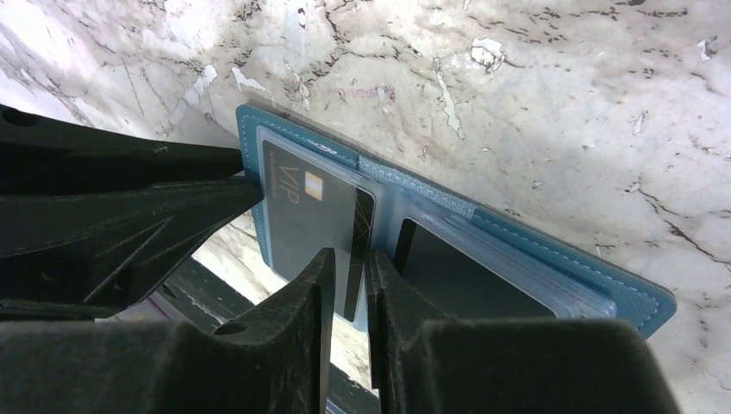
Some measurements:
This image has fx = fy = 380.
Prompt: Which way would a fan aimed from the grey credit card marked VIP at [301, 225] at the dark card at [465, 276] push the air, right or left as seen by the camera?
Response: Right

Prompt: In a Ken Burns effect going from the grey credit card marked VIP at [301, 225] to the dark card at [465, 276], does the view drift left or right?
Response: Right

